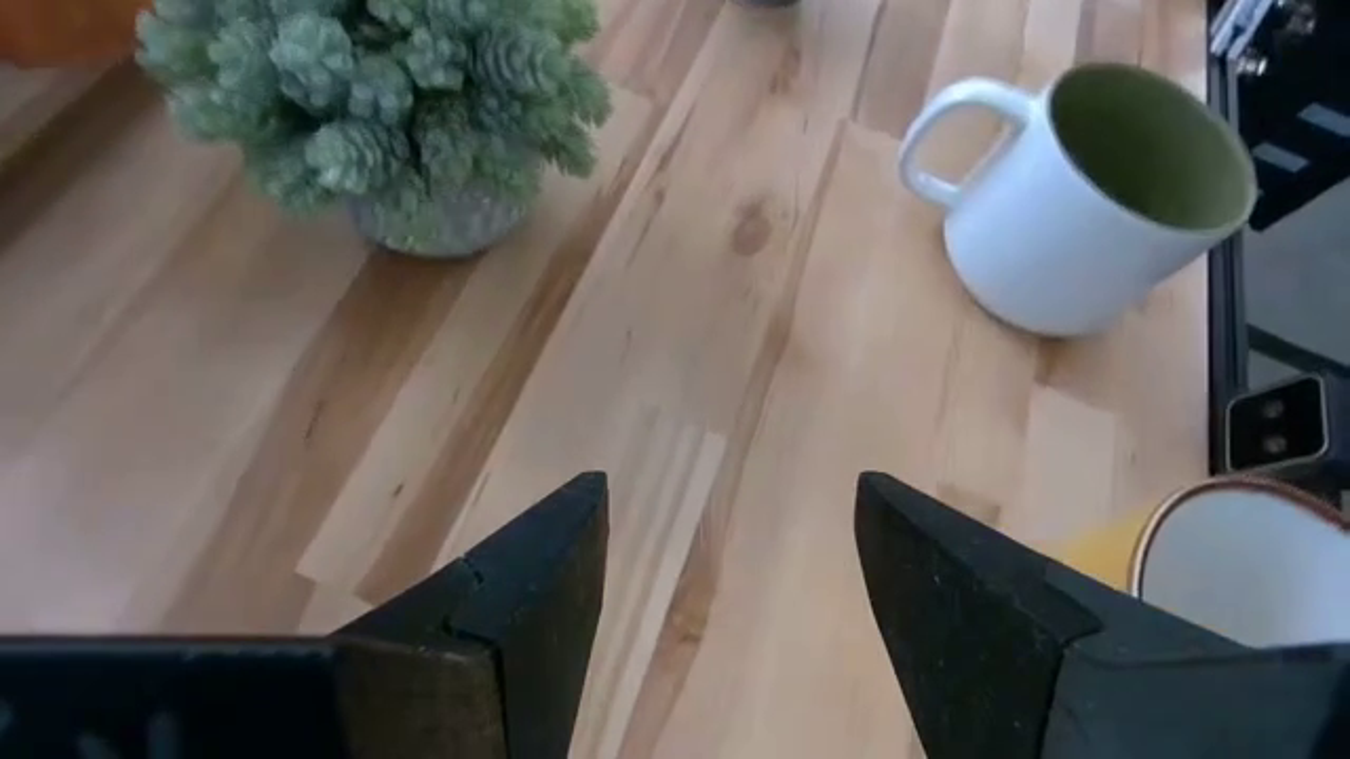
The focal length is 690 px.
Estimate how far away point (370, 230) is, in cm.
27.2
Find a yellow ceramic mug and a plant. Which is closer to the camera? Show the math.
Yellow ceramic mug: at (1230, 555), depth: about 17.8 cm
Plant: at (387, 102), depth: about 20.0 cm
Comparison: 17.8 < 20.0
Closer: yellow ceramic mug
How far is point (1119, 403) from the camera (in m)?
0.34
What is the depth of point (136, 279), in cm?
27.6
